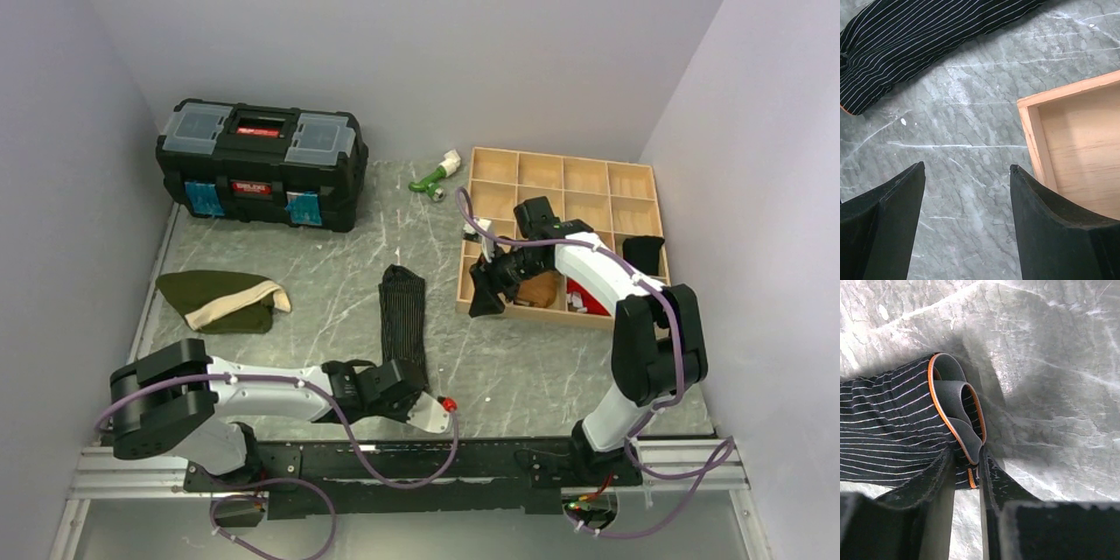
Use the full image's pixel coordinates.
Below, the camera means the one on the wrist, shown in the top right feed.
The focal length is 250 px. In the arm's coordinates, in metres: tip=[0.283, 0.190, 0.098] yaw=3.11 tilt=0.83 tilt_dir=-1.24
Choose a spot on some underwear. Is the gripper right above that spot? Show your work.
Underwear: pixel (916, 35)
Where the gripper would land: (1005, 149)
Error right in the picture ≈ -0.077 m
Error up in the picture ≈ 0.103 m
Picture right, in the arm's axes = (cos(yaw), sin(yaw)) = (cos(3.11), sin(3.11)) = (-1.000, 0.032)
Picture up, in the arm's axes = (-sin(yaw), cos(yaw)) = (-0.032, -1.000)
Move = error right · picture right + error up · picture up = -0.077 · (-1.000, 0.032) + 0.103 · (-0.032, -1.000) = (0.074, -0.105) m
Target = tip + move = (0.283, 0.190) + (0.074, -0.105) = (0.357, 0.085) m
Distance to move = √(0.074² + (-0.105)²) = 0.128 m
Lined up (within 0.02 m)? 0.128 ≥ 0.02, so no
